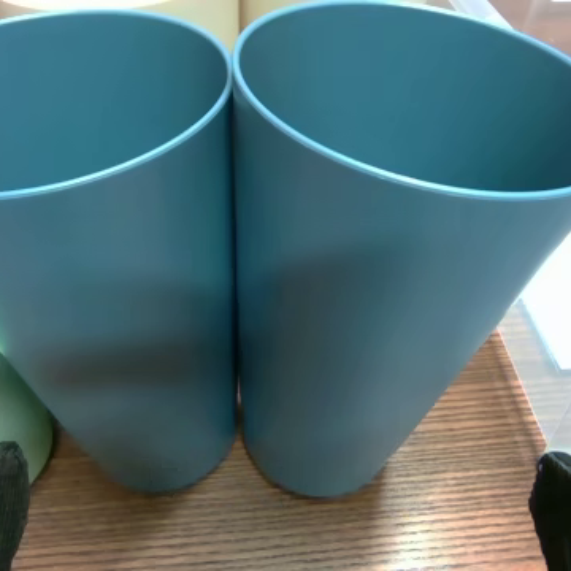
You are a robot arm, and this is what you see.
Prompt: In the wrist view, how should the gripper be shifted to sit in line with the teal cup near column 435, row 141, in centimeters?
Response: Shift it 4.8 cm to the right and 4.2 cm up.

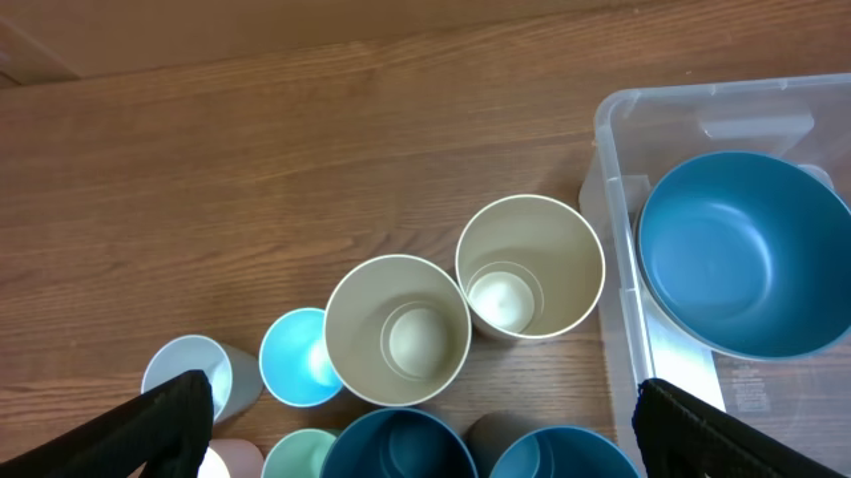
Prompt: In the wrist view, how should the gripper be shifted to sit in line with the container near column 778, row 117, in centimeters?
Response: Shift it 28.4 cm to the right and 1.0 cm up.

